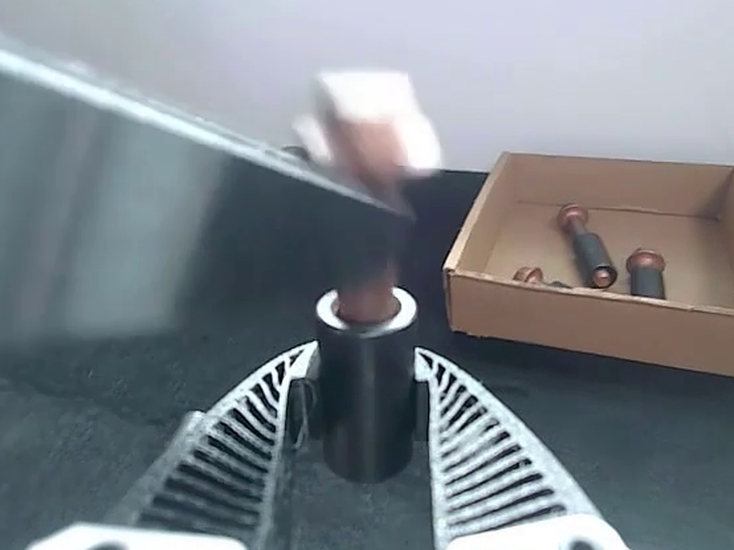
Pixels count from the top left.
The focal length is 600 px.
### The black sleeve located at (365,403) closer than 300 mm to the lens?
yes

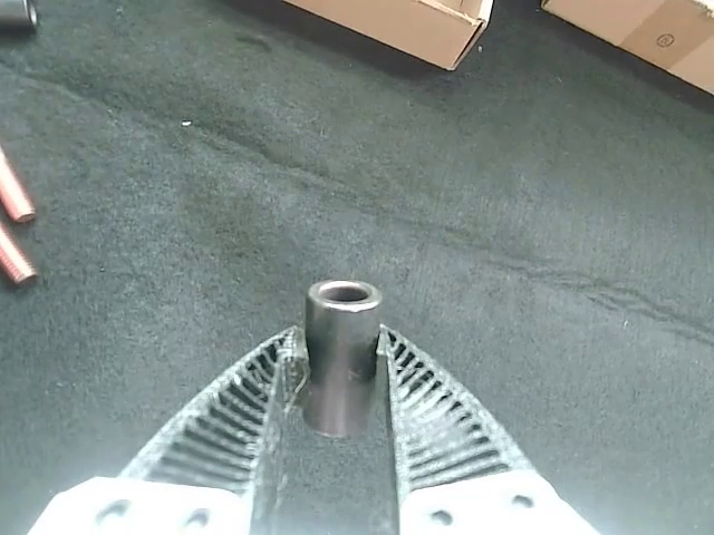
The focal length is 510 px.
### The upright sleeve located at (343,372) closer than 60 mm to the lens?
no

